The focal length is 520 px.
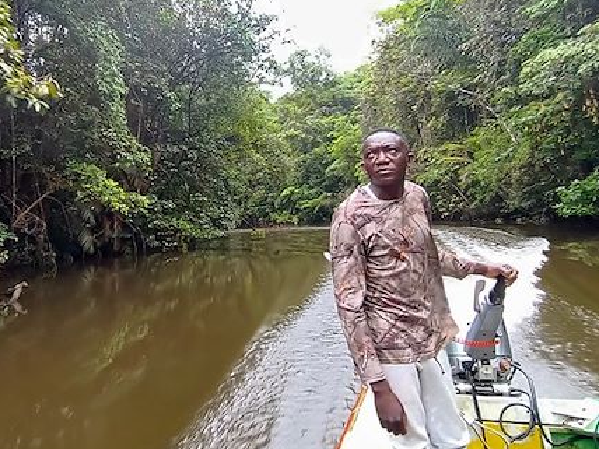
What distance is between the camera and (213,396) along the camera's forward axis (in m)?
4.48

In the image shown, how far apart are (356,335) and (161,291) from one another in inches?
300

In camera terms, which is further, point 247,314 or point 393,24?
point 393,24

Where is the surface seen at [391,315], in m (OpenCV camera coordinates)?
(0.30, 0.31, 1.88)

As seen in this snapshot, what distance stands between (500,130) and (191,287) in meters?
12.1

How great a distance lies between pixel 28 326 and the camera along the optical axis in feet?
20.1

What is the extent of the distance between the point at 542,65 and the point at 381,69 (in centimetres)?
1131

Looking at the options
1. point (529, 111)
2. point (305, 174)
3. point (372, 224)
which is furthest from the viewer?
point (305, 174)

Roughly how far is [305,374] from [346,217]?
354cm

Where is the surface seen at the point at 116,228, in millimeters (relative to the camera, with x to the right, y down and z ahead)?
(-4383, 103, 11955)

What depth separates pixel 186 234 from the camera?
14.1 m

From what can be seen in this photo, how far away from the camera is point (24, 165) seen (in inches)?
357

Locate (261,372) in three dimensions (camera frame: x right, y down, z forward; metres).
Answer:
(-0.40, 1.45, 5.14)

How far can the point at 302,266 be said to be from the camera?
40.1 ft

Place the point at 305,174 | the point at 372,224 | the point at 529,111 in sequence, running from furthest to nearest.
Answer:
1. the point at 305,174
2. the point at 529,111
3. the point at 372,224

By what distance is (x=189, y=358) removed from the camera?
5429 millimetres

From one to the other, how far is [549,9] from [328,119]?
21.0m

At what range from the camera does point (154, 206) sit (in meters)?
13.3

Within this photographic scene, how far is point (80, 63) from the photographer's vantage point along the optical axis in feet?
28.0

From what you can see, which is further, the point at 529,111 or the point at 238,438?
the point at 529,111

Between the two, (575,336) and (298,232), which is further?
(298,232)

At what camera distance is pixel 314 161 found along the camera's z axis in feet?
107

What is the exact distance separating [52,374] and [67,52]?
19.7 feet
